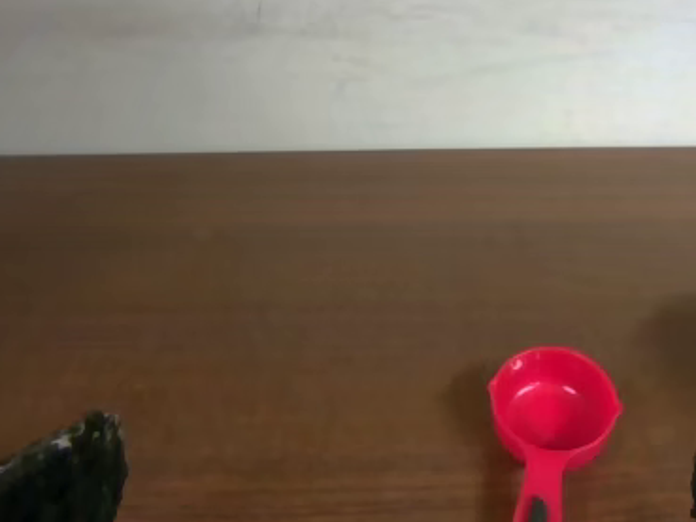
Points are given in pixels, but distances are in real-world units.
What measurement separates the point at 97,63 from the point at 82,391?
14.80 inches

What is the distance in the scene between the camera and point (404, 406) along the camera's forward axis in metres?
0.321

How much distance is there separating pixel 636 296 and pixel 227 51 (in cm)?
42.7

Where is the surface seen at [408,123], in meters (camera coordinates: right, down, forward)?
(0.061, -0.137, 0.603)

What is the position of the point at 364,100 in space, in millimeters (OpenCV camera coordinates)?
(18, -157, 597)

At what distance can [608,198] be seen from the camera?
1.618 feet

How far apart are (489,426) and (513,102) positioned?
1.231ft

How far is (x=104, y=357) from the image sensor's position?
0.377m

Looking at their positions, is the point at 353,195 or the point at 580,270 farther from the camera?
the point at 353,195

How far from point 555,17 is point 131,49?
1.307 feet

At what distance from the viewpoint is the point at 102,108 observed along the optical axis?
0.633 m

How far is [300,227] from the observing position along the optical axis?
49.1cm

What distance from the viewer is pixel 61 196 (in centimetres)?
57.0

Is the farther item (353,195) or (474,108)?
(474,108)

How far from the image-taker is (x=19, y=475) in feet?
0.262

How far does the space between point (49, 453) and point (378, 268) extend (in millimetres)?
352

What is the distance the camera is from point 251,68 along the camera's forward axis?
0.594 metres

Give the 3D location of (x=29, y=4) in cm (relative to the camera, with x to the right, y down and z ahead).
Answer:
(-29.0, -23.6, 58.9)

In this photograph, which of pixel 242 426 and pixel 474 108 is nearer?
pixel 242 426

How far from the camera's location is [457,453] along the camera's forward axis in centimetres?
29.3

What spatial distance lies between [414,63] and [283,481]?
41.5 cm

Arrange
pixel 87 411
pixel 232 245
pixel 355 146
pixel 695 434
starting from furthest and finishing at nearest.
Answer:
pixel 355 146 > pixel 232 245 > pixel 87 411 > pixel 695 434

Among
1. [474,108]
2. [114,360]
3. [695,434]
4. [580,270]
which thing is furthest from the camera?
[474,108]
